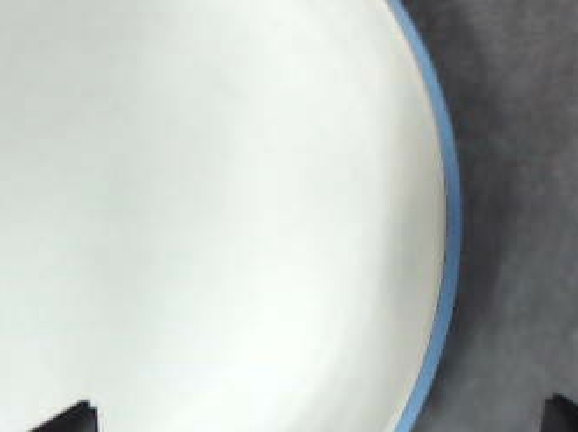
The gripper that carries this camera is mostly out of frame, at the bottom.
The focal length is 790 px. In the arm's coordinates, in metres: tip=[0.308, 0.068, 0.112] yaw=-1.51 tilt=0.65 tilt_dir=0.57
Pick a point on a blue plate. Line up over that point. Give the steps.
Blue plate: pixel (443, 220)
Spot straight below the gripper: (417, 412)
Error right in the picture ≈ 0.008 m
Error up in the picture ≈ 0.045 m
Picture right, in the arm's axes = (cos(yaw), sin(yaw)) = (cos(-1.51), sin(-1.51)) = (0.061, -0.998)
Picture up, in the arm's axes = (-sin(yaw), cos(yaw)) = (0.998, 0.061)
Move = error right * picture right + error up * picture up = 0.008 * (0.061, -0.998) + 0.045 * (0.998, 0.061) = (0.045, -0.005) m
New position = tip + move = (0.308, 0.068) + (0.045, -0.005) = (0.353, 0.063) m
Distance to move = sqrt(0.045^2 + (-0.005)^2) = 0.045 m
Lined up already (within 0.02 m)? 0.045 >= 0.02, so no
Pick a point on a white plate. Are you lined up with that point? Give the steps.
White plate: pixel (95, 201)
Spot straight below the gripper: (417, 412)
Error right in the picture ≈ -0.098 m
Error up in the picture ≈ 0.059 m
Picture right, in the arm's axes = (cos(yaw), sin(yaw)) = (cos(-1.51), sin(-1.51)) = (0.061, -0.998)
Picture up, in the arm's axes = (-sin(yaw), cos(yaw)) = (0.998, 0.061)
Move = error right * picture right + error up * picture up = -0.098 * (0.061, -0.998) + 0.059 * (0.998, 0.061) = (0.053, 0.101) m
New position = tip + move = (0.308, 0.068) + (0.053, 0.101) = (0.361, 0.169) m
Distance to move = sqrt(0.053^2 + 0.101^2) = 0.114 m
Lined up (within 0.02 m)? 0.114 >= 0.02, so no
